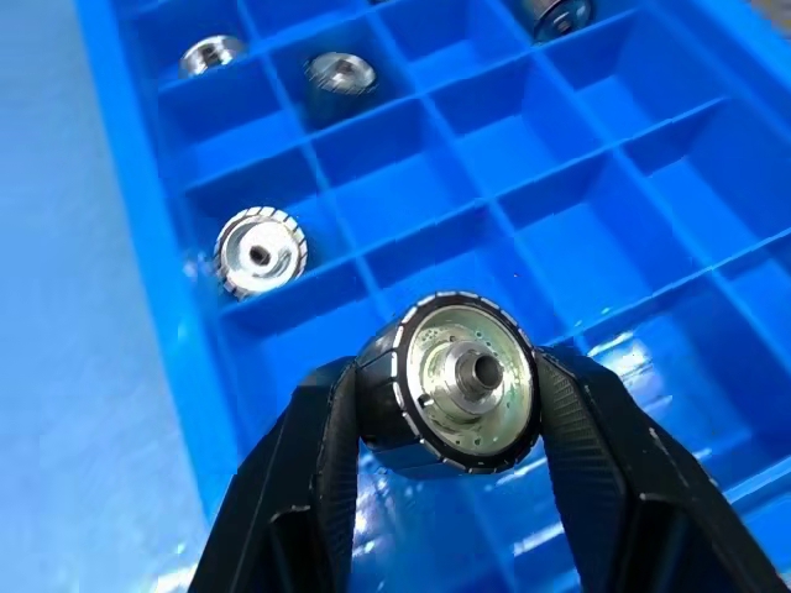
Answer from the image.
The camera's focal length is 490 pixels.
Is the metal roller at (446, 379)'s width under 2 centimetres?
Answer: Nope.
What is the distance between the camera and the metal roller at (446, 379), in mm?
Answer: 94 millimetres.
